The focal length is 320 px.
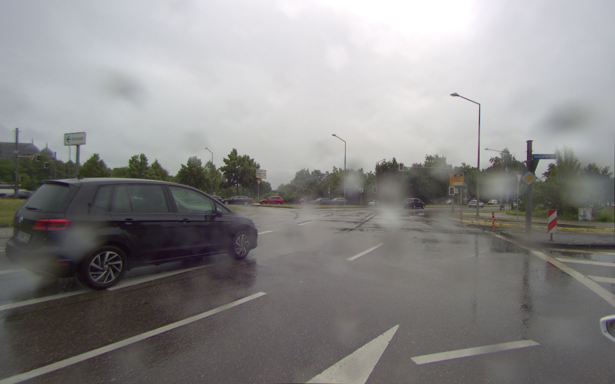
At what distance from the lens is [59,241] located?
158 inches

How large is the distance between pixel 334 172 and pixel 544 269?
59858mm

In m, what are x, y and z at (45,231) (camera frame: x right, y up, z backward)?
(-3.32, -0.45, -3.96)

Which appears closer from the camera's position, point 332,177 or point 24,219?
point 24,219

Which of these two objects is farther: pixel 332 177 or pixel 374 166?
pixel 374 166

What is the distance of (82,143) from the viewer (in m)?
12.0

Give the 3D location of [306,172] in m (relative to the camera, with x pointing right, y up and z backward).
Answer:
(-0.39, 2.39, -35.93)

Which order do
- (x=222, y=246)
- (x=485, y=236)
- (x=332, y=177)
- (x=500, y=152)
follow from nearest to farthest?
(x=222, y=246) < (x=485, y=236) < (x=500, y=152) < (x=332, y=177)

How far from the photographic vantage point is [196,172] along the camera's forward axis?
63.3 meters

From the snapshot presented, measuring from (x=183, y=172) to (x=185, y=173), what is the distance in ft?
2.78

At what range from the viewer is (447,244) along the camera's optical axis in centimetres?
3841

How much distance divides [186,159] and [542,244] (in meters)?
61.8

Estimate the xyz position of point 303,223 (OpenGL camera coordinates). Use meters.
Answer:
(-0.77, -3.23, -35.95)

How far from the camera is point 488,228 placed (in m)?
20.0

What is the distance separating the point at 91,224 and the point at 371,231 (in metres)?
9.39

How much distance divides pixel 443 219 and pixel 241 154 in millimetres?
44121

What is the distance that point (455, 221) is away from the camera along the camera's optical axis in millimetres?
22823

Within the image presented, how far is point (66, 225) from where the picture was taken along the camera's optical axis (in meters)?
4.11

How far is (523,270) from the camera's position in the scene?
1083 centimetres

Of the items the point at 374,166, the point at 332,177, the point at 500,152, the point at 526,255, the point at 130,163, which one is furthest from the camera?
the point at 374,166

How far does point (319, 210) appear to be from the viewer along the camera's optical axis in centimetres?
3587

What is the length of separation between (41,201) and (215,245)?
2808 mm

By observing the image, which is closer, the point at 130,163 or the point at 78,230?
the point at 78,230
